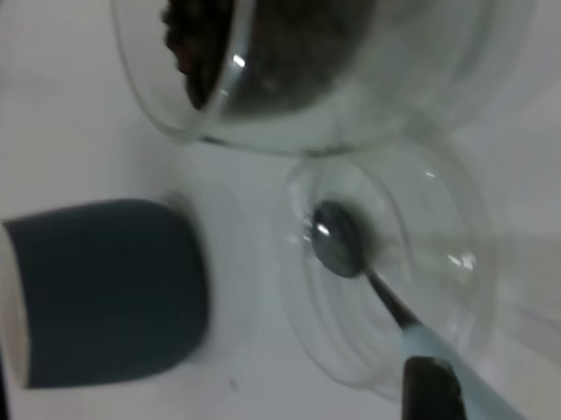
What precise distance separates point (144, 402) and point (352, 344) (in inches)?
9.71

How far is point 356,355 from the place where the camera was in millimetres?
259

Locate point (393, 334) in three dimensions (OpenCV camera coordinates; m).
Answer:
(0.037, 0.041, 0.239)

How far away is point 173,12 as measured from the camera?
0.197 meters

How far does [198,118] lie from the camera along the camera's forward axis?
193mm

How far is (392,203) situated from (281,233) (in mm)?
75

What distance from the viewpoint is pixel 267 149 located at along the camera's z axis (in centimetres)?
29.9

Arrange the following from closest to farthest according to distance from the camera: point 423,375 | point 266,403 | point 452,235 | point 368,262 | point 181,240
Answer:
point 423,375, point 452,235, point 368,262, point 266,403, point 181,240

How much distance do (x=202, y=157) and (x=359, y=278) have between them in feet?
0.436

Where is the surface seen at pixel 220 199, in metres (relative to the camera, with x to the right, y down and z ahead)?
(-0.028, -0.005, 0.344)

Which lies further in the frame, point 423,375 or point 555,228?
point 555,228

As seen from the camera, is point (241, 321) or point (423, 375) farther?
point (241, 321)

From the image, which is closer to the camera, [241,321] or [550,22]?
[550,22]

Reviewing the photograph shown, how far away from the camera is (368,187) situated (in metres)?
0.243

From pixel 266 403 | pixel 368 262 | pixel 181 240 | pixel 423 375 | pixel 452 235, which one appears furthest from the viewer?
pixel 181 240

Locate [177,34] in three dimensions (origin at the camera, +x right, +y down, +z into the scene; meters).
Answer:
(-0.028, -0.047, 0.199)

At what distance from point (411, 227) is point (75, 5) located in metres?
0.367

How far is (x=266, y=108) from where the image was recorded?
19.2 centimetres

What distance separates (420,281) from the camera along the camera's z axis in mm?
225

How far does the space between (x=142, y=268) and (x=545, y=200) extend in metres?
0.211

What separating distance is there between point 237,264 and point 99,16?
0.219m

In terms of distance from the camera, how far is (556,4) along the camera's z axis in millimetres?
174

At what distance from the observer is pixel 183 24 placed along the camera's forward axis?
196 mm
